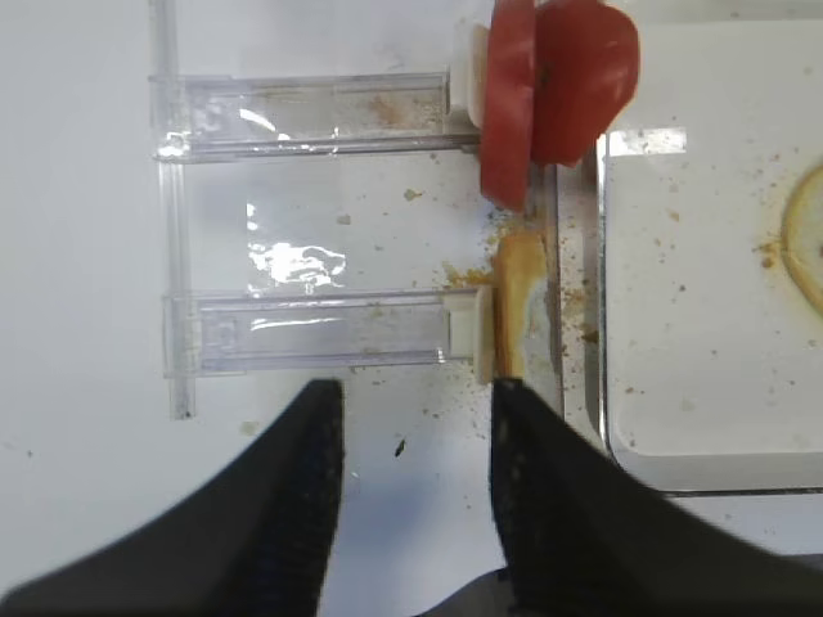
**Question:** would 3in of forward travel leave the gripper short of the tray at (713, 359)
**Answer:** yes

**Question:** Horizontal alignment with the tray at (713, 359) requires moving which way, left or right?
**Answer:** The tray at (713, 359)? right.

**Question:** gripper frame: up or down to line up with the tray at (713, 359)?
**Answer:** It's down.

